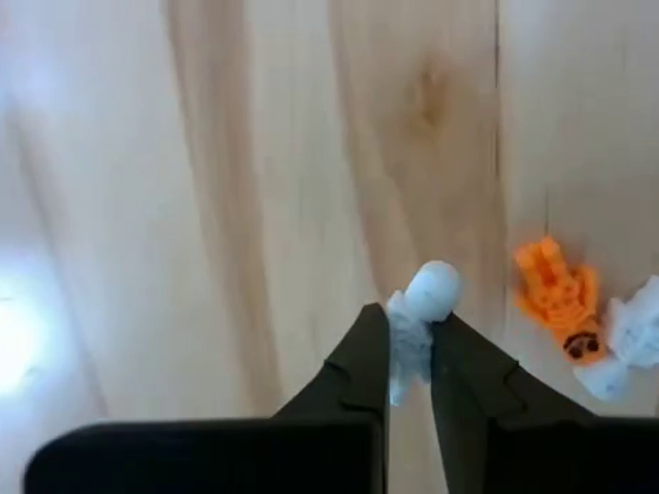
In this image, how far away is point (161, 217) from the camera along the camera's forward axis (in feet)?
0.45

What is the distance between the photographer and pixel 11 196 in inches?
5.81

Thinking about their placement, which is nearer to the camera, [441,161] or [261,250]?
[441,161]

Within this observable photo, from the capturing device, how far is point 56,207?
0.14 meters

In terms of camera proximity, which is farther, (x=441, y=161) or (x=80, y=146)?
(x=80, y=146)

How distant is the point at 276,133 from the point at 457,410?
83mm

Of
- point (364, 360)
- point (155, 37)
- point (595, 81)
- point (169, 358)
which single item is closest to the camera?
point (364, 360)

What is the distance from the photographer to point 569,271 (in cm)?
11.4

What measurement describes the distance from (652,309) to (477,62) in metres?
0.08

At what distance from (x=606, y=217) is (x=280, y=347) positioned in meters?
0.10

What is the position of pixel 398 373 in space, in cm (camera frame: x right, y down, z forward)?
(1.6, 2.9, 10.2)

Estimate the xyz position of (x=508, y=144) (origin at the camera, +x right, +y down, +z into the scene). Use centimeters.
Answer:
(4.5, -2.6, 10.9)

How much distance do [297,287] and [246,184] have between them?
34 millimetres

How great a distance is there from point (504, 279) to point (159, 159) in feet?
0.34

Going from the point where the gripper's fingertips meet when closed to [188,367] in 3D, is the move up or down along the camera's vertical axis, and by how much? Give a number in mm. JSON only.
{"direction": "down", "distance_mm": 21}

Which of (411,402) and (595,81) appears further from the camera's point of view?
(411,402)

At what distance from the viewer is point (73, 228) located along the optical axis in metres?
0.15

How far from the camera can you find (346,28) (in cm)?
10.9

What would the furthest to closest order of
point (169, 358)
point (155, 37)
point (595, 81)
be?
point (169, 358), point (155, 37), point (595, 81)

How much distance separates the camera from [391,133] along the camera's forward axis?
115 mm

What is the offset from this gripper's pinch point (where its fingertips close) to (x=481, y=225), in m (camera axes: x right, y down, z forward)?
(0.021, -0.026, 0.009)

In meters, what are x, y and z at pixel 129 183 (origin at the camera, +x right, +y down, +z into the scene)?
(-0.059, -0.019, 0.137)

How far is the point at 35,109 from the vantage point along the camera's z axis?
5.35 inches

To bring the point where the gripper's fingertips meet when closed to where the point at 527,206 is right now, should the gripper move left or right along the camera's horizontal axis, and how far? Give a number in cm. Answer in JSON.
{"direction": "right", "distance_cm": 3.2}

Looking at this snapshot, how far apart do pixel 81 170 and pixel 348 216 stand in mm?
81

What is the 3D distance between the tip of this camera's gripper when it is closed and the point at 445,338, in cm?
2.1

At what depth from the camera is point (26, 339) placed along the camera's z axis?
0.545 feet
